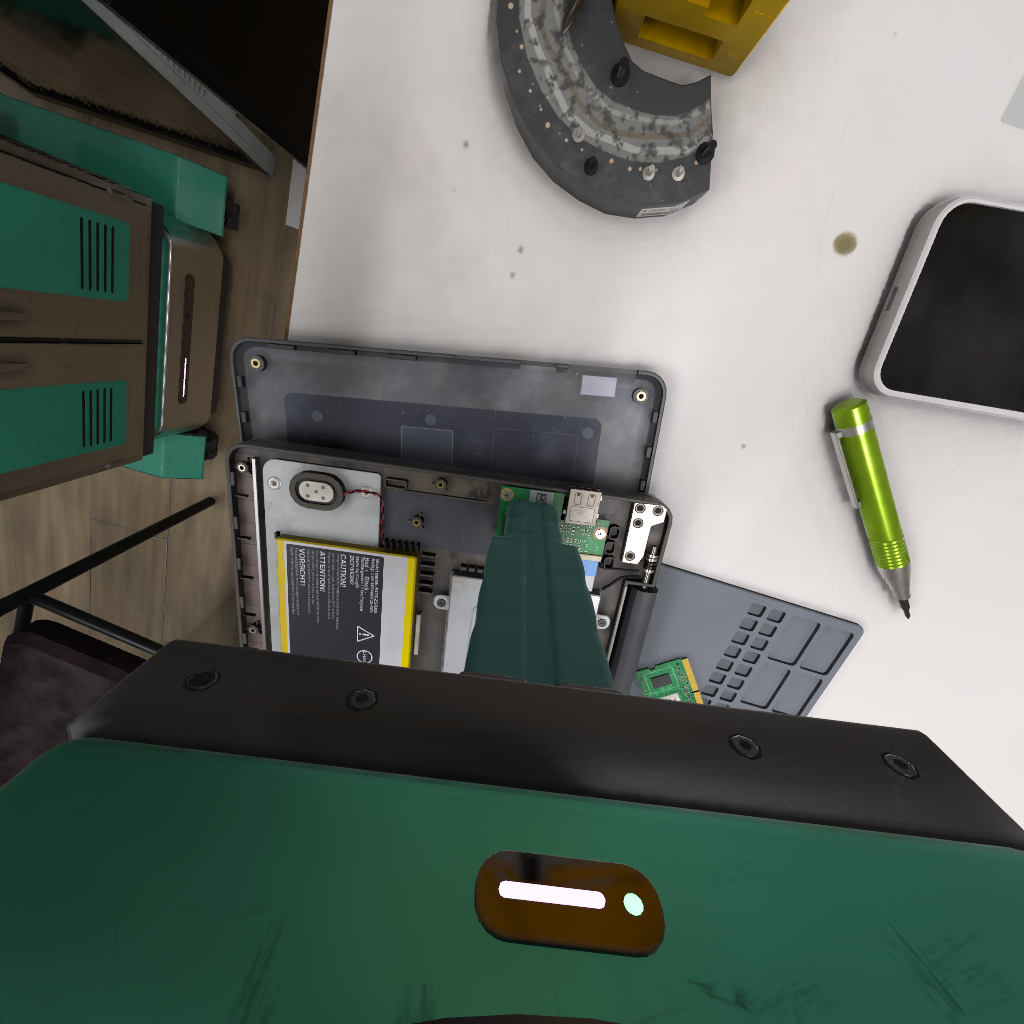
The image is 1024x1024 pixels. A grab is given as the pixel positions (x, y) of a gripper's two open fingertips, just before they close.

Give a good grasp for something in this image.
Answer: [[831, 533], [909, 500]]

